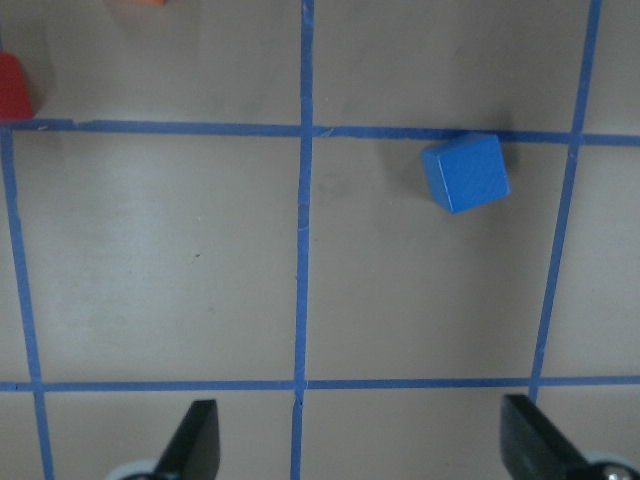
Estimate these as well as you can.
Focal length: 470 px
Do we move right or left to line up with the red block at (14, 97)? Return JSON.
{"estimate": "left"}
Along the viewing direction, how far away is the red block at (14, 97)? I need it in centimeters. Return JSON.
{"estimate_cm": 35.1}
